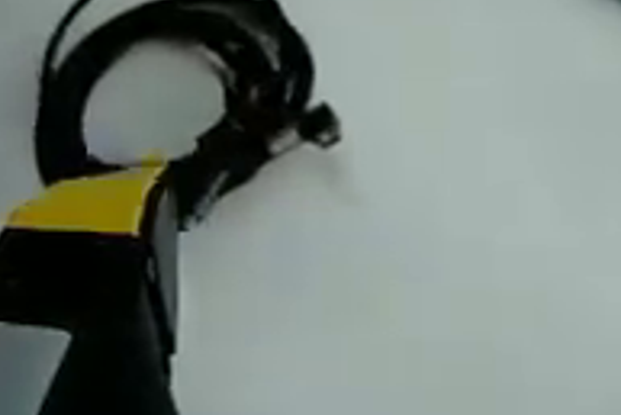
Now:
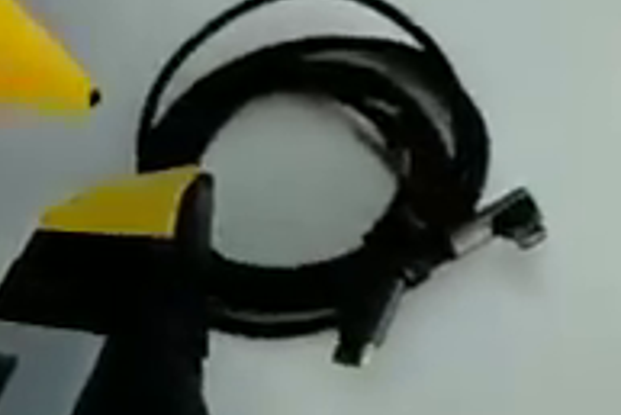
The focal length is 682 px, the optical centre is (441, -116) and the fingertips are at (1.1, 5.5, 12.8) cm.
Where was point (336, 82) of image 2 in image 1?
[197, 27]
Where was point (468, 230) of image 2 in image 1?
[281, 134]
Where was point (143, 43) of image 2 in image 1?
[45, 0]
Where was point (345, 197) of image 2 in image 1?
[194, 115]
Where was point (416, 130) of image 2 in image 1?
[252, 60]
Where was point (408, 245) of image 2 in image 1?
[231, 144]
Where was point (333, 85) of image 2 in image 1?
[195, 30]
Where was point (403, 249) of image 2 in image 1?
[227, 148]
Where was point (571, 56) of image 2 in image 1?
[388, 5]
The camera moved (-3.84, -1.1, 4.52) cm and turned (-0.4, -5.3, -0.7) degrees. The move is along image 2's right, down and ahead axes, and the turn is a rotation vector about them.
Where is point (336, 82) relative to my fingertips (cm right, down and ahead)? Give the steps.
Match in image 1: (197, 27)
Lens distortion: too large to triangulate
Estimated depth ≈ 20.4 cm
Right of the camera ≈ -3.3 cm
Down from the camera ≈ 6.2 cm
Offset = (right, down, depth) - fingertips = (-3.3, 6.2, 20.4) - (1.1, 5.5, 12.8) = (-4.4, 0.7, 7.6) cm
If I closed now, would that point be between the fingertips? no
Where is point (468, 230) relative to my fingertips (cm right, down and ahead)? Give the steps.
Match in image 1: (281, 134)
Lens distortion: too large to triangulate
Estimated depth ≈ 14.9 cm
Right of the camera ≈ 0.6 cm
Down from the camera ≈ 8.3 cm
Offset = (right, down, depth) - fingertips = (0.6, 8.3, 14.9) - (1.1, 5.5, 12.8) = (-0.5, 2.8, 2.1) cm
If I closed now, would that point be between the fingertips? no
